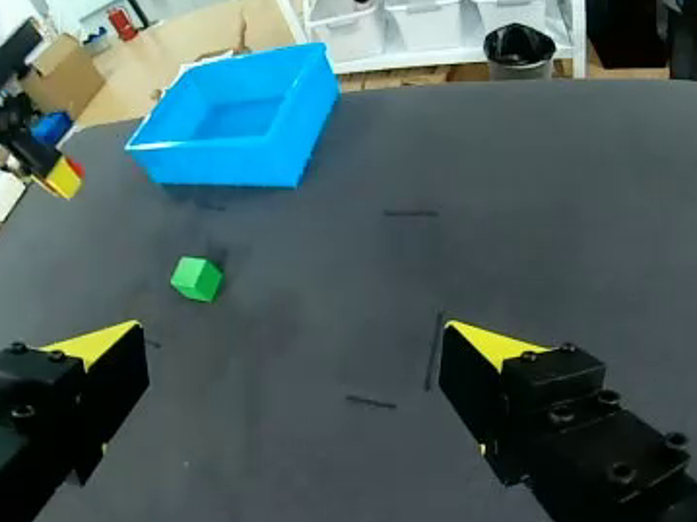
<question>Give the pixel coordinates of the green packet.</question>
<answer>I'd need a view that shows the green packet, and this one doesn't.</answer>
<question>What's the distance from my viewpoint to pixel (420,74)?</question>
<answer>approximately 151.2cm</answer>
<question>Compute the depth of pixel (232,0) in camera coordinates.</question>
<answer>approximately 288.7cm</answer>
